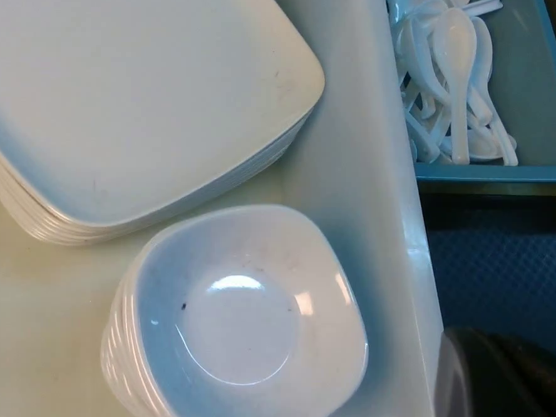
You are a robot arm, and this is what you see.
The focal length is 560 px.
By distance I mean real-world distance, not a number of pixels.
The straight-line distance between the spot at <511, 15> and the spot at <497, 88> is 3 in.
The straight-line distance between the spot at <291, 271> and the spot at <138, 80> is 7 in.
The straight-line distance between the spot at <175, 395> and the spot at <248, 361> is 2 in.
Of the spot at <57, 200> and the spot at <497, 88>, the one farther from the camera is the spot at <497, 88>.
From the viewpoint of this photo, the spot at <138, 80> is 16 in away.
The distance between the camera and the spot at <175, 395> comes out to 11 in.
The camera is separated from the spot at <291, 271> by 13 in.
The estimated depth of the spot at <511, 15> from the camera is 22 in.
